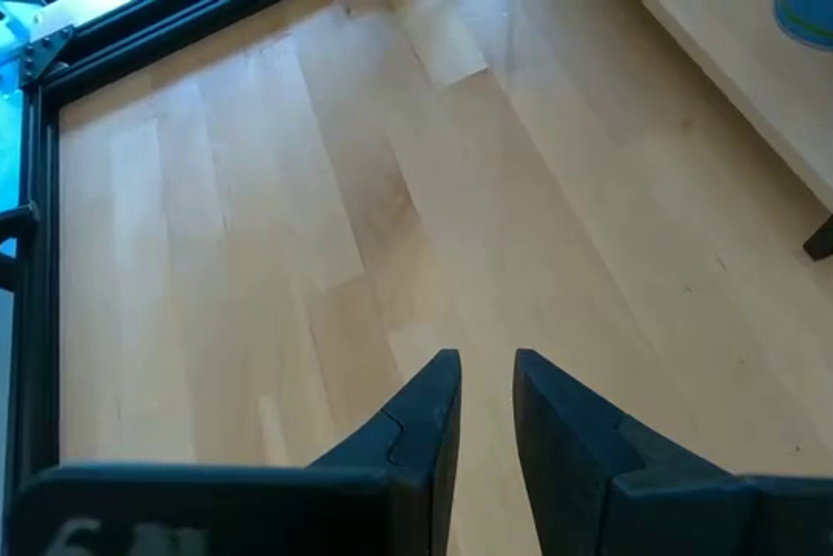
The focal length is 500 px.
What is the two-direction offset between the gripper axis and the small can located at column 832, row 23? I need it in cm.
19.7 cm right and 9.5 cm up
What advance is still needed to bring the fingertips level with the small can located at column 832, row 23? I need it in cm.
19.6 cm
